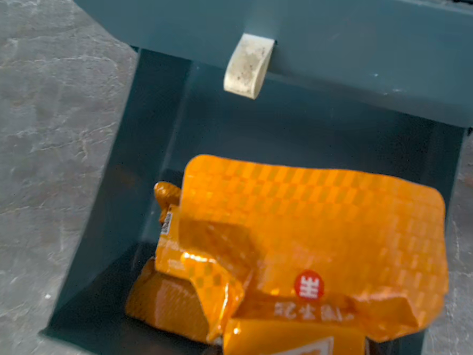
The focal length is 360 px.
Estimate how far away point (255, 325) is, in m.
0.076
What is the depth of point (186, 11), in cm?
14.4
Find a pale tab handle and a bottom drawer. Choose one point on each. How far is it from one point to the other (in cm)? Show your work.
Pale tab handle: at (250, 59), depth ≈ 14.0 cm
Bottom drawer: at (182, 119), depth ≈ 26.8 cm
Difference in the image plane ≈ 6.2 cm
Depth difference = 26.8 - 14.0 = 12.8 cm
Total distance = √(difference in the image plane² + depth difference²) = √(6.2² + 12.8²) = 14.2 cm
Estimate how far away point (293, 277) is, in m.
0.086
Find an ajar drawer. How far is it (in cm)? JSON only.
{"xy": [421, 55], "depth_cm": 12.2}
